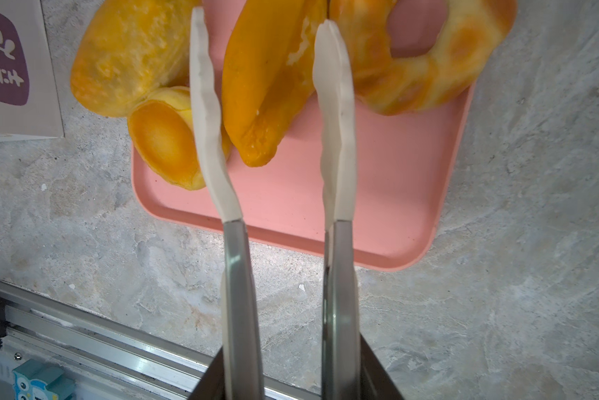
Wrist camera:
Query: In the gripper frame, how far must I translate up or down so I'm aligned with the tray at (407, 145), in inches? Roughly is fine.
Result: up: 2 inches
Query: Project the fingertip-to-tray at (407, 145) vector onto the approach axis: how long is it, in inches? Roughly is fine.
Result: 5 inches
Query: Is the tray at (407, 145) located on the left relative to the gripper in this image? True or false?
Result: false
